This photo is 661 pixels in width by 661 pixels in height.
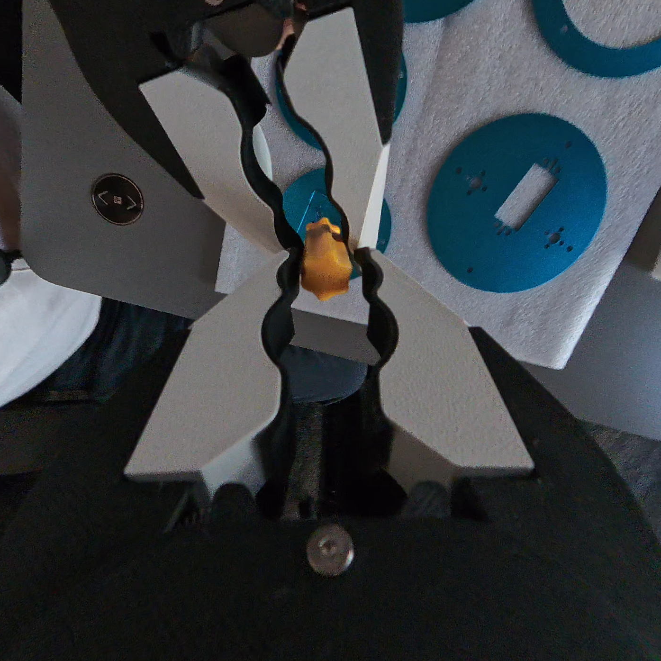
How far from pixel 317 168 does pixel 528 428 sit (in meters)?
0.215

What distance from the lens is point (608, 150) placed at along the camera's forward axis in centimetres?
23.1

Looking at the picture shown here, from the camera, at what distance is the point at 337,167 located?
12.7 cm

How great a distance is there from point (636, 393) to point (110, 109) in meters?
0.406

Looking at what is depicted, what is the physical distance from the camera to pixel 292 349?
0.483m

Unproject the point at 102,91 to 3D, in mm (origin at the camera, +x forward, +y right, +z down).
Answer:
(109, -70, -74)

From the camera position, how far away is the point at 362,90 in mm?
109

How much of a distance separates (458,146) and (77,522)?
10.04 inches

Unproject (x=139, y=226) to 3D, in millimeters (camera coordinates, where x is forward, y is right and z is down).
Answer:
(263, -134, -75)

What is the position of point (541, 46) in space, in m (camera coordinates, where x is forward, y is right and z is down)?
(0.205, 0.126, -0.170)

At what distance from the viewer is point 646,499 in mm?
1360

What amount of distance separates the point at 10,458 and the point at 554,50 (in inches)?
26.33

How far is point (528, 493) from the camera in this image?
0.208ft

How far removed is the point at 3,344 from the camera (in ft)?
0.936

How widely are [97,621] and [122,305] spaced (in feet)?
1.413

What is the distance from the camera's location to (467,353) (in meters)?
0.087

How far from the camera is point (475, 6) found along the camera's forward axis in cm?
19.6

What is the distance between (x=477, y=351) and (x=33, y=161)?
0.988ft
